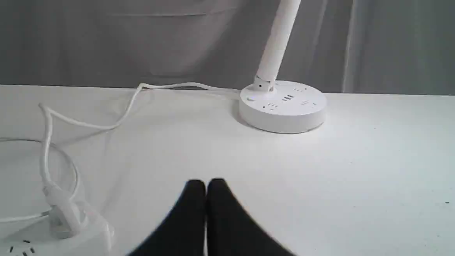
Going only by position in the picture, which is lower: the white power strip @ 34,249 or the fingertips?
the white power strip @ 34,249
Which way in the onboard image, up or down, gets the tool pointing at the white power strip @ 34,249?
down
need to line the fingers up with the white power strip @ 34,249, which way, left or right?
left
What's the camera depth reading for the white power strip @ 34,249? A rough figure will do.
31 centimeters
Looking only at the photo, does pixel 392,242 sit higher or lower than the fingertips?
lower
